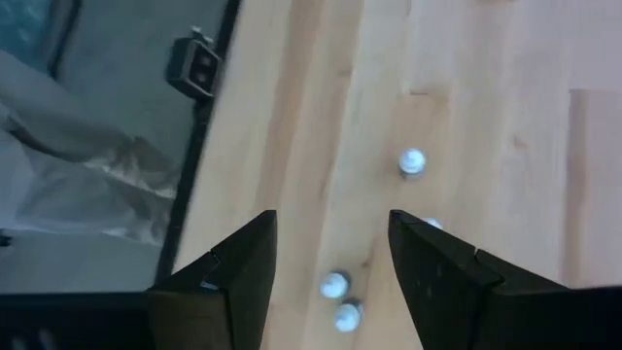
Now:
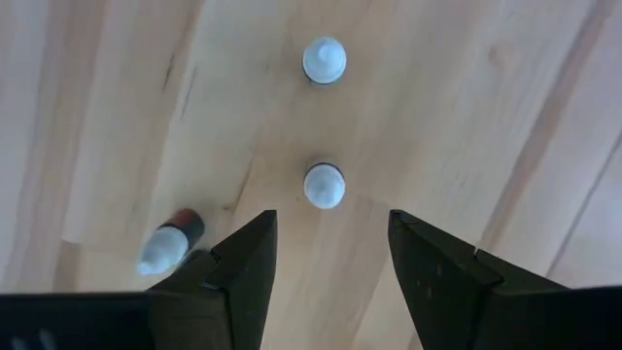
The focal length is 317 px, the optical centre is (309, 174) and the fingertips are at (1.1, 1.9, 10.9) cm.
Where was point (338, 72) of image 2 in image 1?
[421, 165]
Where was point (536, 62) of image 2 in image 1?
[549, 140]
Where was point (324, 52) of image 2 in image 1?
[410, 154]
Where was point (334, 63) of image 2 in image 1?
[418, 160]
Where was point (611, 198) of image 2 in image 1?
out of view
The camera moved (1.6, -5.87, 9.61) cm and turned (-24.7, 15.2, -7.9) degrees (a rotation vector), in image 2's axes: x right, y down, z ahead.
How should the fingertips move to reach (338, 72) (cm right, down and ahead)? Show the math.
Match in image 1: (421, 165)
Lens distortion: small
Corrected for the turn = (421, 165) rotated by (24.7, -15.2, 7.9) degrees = (348, 33)
Disparity in y = 33 - 72 = -39 px
Pixels from centre = 33 - 174 = -141 px
Depth = (focal length × move down - pixels from centre × move ahead) / disparity = (317 × (-5.87) - (-141) × 9.61) / (-39) = (-1860.79 - (-1355.01)) / (-39) = -505.78 / (-39) = 13.0 cm
Right of the camera = (x - centre x) × depth / focal length = (338 - 309) × 13.0 / 317 = 1.2 cm
Down from the camera = (y - centre y) × depth / focal length = (72 - 174) × 13.0 / 317 = -4.2 cm
Offset = (right, down, depth) - fingertips = (1.2, -4.2, 13.0) - (1.1, 1.9, 10.9) = (0.1, -6.1, 2.1) cm
Between the fingers? no
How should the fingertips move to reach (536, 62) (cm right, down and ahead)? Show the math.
Match in image 1: (549, 140)
Lens distortion: small
Corrected for the turn = (549, 140) rotated by (24.7, -15.2, 7.9) degrees = (467, 32)
Disparity in x = 467 - 536 = -69 px
Pixels from centre = 467 - 309 = 158 px
Depth = (focal length × move right - pixels from centre × move ahead) / disparity = (317 × 1.6 - 158 × 9.61) / (-69) = (507.2 - 1518.38) / (-69) = -1011.18 / (-69) = 14.7 cm
Right of the camera ≈ 10.8 cm
Down from the camera ≈ -5.2 cm
Offset = (right, down, depth) - fingertips = (10.8, -5.2, 14.7) - (1.1, 1.9, 10.9) = (9.7, -7.1, 3.8) cm
Between the fingers? no
